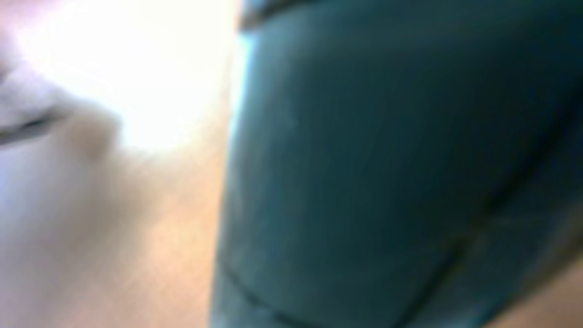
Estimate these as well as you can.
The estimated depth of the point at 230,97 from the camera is 32.0 centimetres.
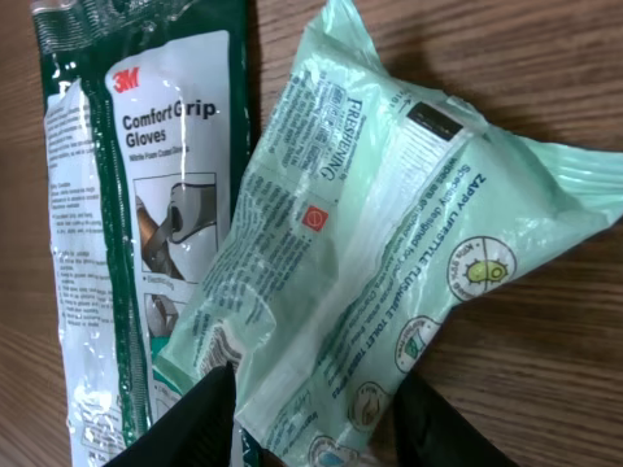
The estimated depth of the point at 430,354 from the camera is 12.0 centimetres.
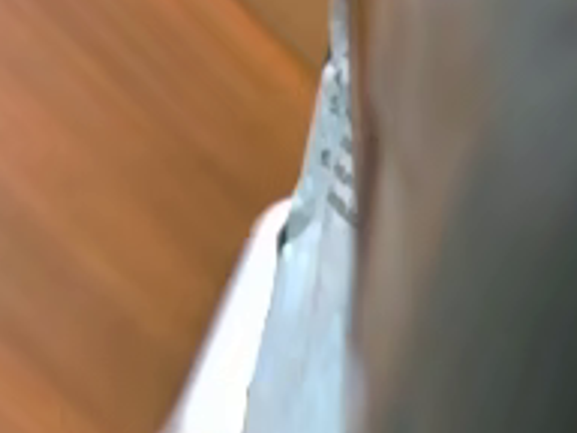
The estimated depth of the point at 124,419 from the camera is 44.1 centimetres.
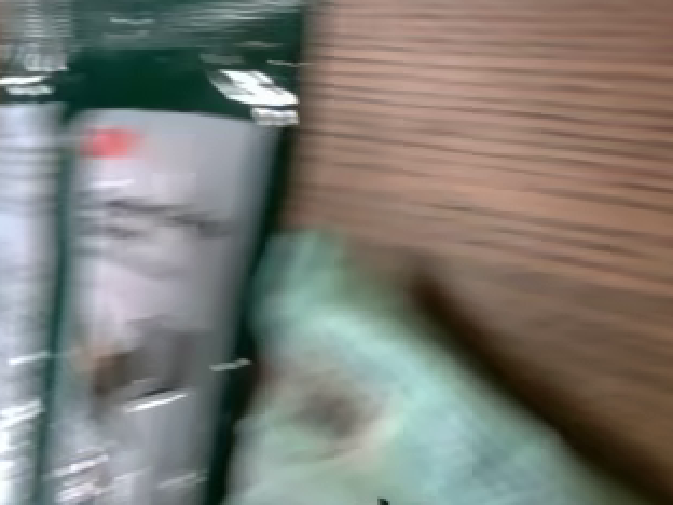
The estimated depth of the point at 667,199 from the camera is 11.5 centimetres.
